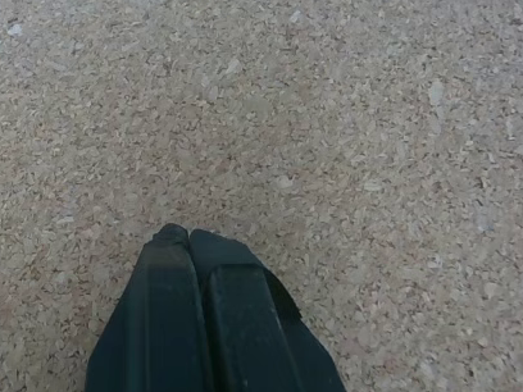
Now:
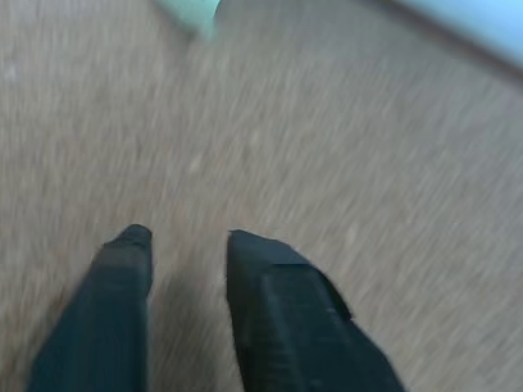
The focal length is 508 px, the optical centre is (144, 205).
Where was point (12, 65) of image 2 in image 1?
[16, 21]
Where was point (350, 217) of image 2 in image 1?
[431, 71]
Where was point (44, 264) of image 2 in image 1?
[94, 217]
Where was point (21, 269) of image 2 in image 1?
[72, 229]
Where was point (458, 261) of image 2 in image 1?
out of view
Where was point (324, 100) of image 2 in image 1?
out of view
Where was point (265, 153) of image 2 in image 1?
[312, 27]
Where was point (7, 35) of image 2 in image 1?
out of view
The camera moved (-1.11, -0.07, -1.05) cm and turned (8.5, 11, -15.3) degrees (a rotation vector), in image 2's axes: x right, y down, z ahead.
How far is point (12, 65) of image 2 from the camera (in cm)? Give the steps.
Same point in image 1: (16, 21)
Lens distortion: small
Without the rotation = (16, 21) rotated by (-8.5, -11, 15.3) degrees = (-39, 54)
Shift in x = -39 − 12 = -51 px
Pixels from centre = -39 − 144 = -183 px
Depth = (focal length × move right − pixels from centre × move ahead) ÷ shift = (508 × (-1.11) − (-183) × (-1.05)) ÷ (-51) = (-563.88 − 192.15) ÷ (-51) = -756.03 ÷ (-51) = 14.8 cm
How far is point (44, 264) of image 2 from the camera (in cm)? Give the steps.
Same point in image 1: (94, 217)
Lens distortion: small
Without the rotation = (94, 217) rotated by (-8.5, -11, 15.3) degrees = (-20, 267)
Shift in x = -20 − 44 = -64 px
Pixels from centre = -20 − 144 = -164 px
Depth = (focal length × move right − pixels from centre × move ahead) ÷ shift = (508 × (-1.11) − (-164) × (-1.05)) ÷ (-64) = (-563.88 − 172.2) ÷ (-64) = -736.08 ÷ (-64) = 11.5 cm
